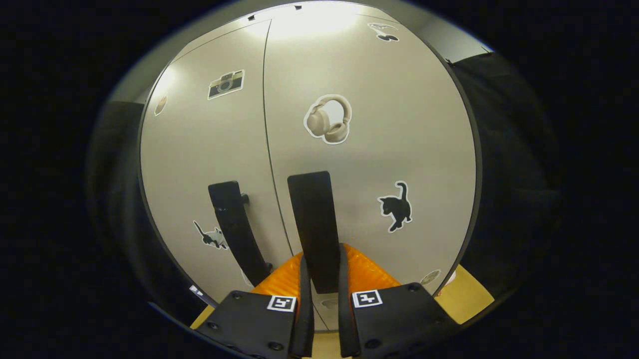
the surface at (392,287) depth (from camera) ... 6.2 centimetres.
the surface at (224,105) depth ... 12.9 centimetres.
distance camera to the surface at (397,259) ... 16.0 centimetres.
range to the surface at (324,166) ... 14.5 centimetres.
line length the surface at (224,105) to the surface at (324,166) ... 13.2 centimetres.
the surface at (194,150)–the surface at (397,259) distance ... 27.2 centimetres.
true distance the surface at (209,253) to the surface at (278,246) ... 9.8 centimetres.
